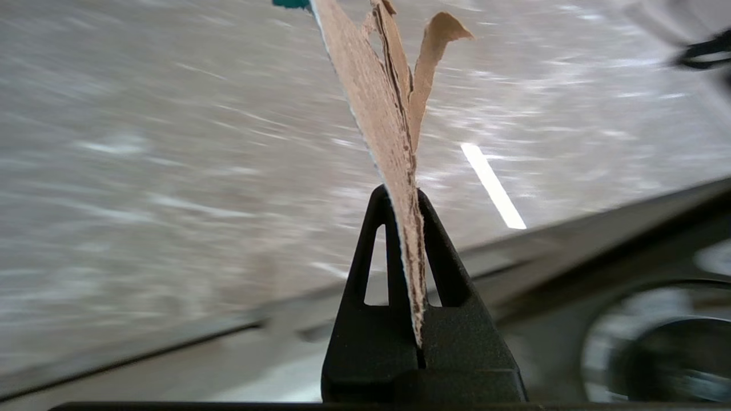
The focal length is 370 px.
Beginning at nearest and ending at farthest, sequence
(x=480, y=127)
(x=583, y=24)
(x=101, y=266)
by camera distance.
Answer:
1. (x=101, y=266)
2. (x=480, y=127)
3. (x=583, y=24)

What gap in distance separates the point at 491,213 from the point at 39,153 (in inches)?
14.34

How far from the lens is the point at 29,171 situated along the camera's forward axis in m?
0.247

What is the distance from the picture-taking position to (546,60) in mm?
571

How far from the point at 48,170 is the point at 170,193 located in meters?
0.078

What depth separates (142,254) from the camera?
0.788 feet

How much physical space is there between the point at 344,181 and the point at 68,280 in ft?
0.663

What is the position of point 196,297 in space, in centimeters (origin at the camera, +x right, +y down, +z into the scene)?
(-10.8, 5.6, 23.7)

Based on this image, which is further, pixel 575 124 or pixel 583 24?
pixel 583 24

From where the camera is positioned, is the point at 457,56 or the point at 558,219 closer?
the point at 558,219

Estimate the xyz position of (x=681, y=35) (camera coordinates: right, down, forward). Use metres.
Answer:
(0.725, -0.399, 0.845)

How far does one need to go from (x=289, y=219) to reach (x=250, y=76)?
16.4 centimetres

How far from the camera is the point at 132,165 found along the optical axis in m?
0.272

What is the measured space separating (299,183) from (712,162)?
0.621 m

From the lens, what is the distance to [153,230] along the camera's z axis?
0.251 metres

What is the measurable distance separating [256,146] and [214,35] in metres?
0.150

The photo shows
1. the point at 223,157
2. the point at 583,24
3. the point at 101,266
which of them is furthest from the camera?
the point at 583,24

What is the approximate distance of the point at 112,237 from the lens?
0.240 metres

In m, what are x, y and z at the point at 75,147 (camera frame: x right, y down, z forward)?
(-0.210, -0.045, 0.266)

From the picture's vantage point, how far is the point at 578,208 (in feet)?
1.321

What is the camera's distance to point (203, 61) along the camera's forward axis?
1.153ft

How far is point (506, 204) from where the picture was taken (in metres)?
0.372

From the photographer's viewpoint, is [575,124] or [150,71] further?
[575,124]
